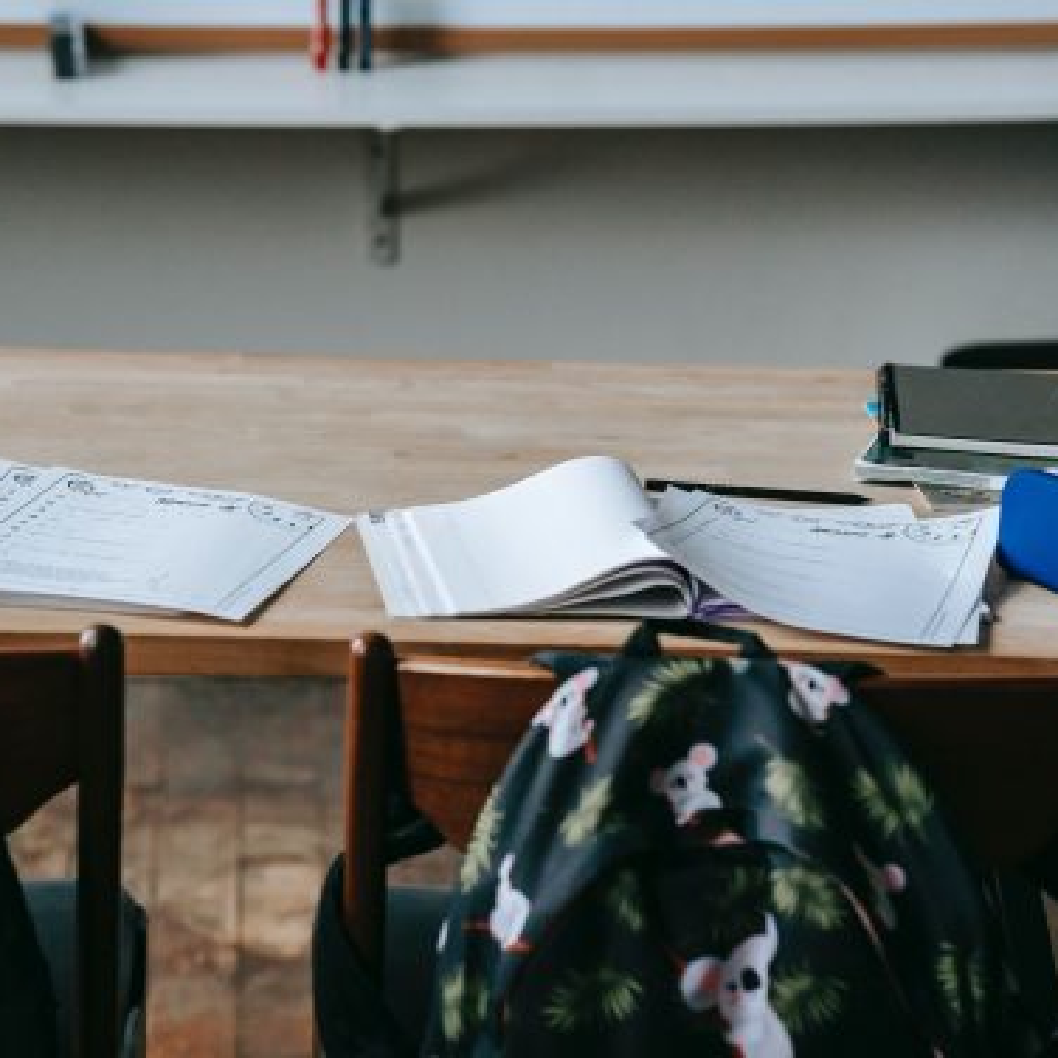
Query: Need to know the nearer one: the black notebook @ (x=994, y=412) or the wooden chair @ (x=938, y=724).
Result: The wooden chair.
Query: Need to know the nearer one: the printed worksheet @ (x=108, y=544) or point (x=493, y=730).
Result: Point (x=493, y=730).
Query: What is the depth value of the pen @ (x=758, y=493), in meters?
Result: Approximately 1.978 m.
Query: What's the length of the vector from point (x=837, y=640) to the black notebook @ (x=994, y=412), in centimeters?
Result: Approximately 33.3 cm.
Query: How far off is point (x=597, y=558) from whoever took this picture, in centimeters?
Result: Approximately 181.1 cm.
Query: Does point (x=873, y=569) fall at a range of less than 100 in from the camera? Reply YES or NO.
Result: YES.
